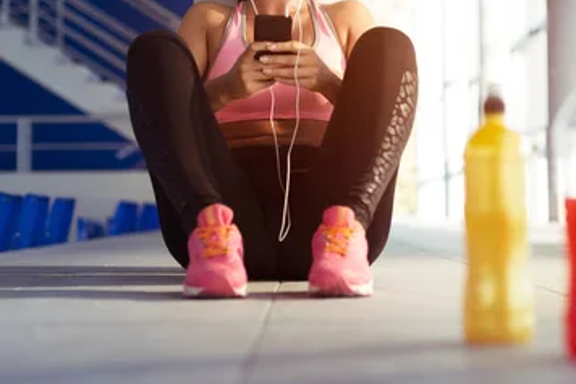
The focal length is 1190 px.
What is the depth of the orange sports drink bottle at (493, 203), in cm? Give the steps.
Endpoints: (496, 93), (496, 344)
Actual span ≈ 24.6 cm
Apparent span = 344 - 93 = 251 px
Distance from the camera = focal length · actual span / apparent span = 1190 · 24.6 / 251 = 116.6 cm
